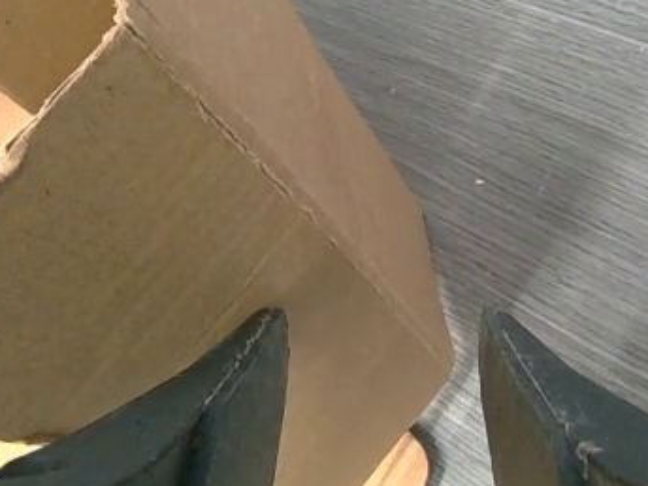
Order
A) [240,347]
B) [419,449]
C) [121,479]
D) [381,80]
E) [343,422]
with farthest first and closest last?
[381,80], [419,449], [343,422], [240,347], [121,479]

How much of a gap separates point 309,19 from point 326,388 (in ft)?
0.605

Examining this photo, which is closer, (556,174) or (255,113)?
(255,113)

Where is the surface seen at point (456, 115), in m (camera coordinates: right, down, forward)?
(0.050, -0.047, 0.272)

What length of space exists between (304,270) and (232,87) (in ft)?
0.141

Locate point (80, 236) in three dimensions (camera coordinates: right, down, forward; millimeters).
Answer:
(-36, -1, 113)

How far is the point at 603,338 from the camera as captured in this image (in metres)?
0.229

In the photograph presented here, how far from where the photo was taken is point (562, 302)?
0.781ft

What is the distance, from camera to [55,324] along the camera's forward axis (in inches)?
4.79

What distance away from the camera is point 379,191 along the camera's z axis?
207mm

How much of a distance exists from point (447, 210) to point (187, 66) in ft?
0.560

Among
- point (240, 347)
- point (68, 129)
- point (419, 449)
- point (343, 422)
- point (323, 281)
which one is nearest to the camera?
point (68, 129)

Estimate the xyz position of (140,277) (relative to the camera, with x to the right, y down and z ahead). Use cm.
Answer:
(-3.0, 0.6, 12.5)

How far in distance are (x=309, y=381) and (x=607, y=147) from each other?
13.4 cm

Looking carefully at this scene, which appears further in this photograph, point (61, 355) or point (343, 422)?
point (343, 422)

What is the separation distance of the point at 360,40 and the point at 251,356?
210 millimetres

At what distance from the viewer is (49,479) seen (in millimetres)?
69

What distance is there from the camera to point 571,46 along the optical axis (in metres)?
0.255

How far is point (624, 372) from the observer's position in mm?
224

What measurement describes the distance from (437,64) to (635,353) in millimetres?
129

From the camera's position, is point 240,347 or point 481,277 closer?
point 240,347

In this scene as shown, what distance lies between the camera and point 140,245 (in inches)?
4.74

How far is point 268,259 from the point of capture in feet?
0.463
